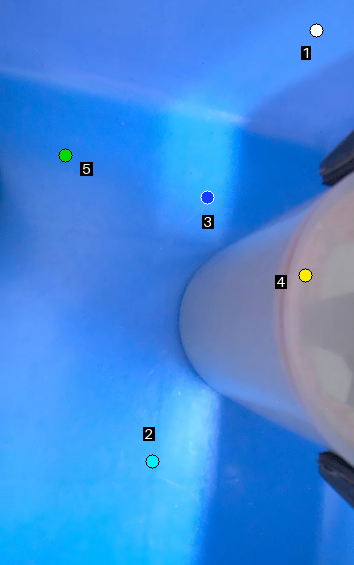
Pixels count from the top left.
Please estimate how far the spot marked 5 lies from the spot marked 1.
4.0 inches

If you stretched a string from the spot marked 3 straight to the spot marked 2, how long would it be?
5.1 inches

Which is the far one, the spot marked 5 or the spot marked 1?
The spot marked 5

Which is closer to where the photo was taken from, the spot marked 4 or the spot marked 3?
The spot marked 4

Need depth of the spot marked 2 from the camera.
5.4 inches

